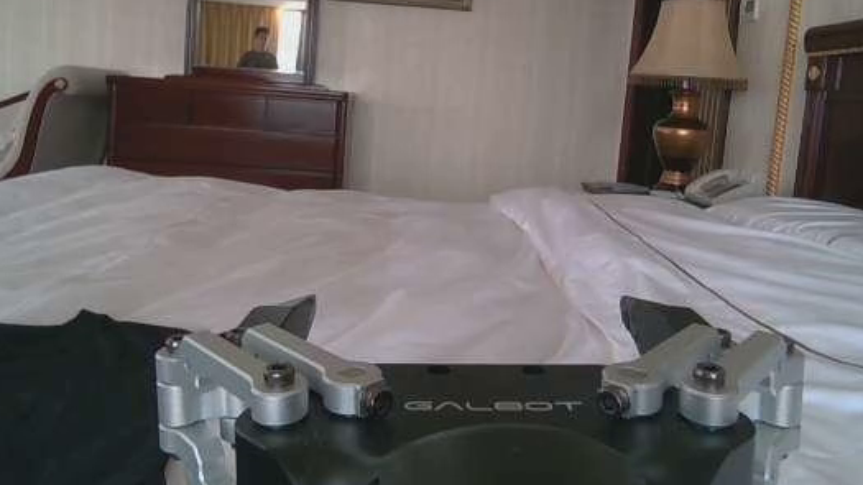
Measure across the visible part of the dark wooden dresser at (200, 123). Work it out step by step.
True span ≈ 115.2 cm
Edge pixels: (110, 113), (345, 140)
Apparent span = √((345 − 110)² + (140 − 113)²) = 237 px
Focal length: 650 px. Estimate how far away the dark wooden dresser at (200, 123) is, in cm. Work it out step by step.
Distance from the camera = focal length × true span / apparent span = 650 × 115.2 / 237 = 315.9 cm
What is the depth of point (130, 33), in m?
3.553
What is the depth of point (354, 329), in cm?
72.6
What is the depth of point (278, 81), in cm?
359.8
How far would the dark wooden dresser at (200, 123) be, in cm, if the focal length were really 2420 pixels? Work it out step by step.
Distance from the camera = focal length × true span / apparent span = 2420 × 115.2 / 237 = 1176.3 cm
